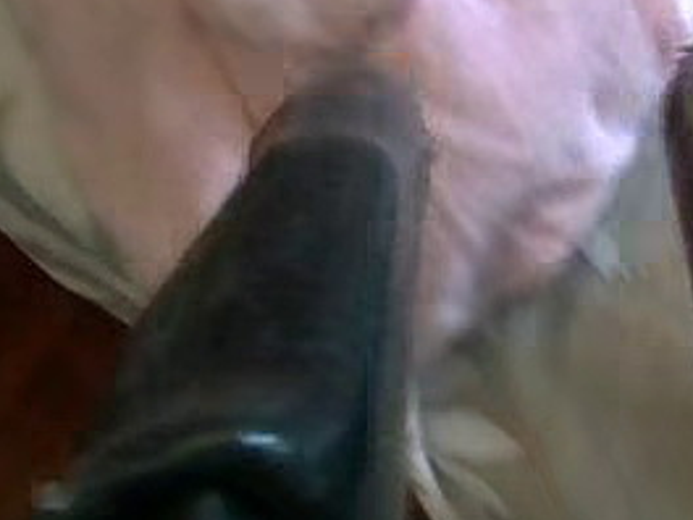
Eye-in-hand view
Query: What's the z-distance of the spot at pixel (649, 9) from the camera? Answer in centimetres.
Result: 17.6
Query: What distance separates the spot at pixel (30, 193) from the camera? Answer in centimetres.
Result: 24.4
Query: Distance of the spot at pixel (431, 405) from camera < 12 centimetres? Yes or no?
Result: No.
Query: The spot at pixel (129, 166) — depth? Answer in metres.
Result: 0.195
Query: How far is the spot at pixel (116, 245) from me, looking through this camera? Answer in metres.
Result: 0.206
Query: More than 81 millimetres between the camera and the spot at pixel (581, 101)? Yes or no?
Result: Yes.
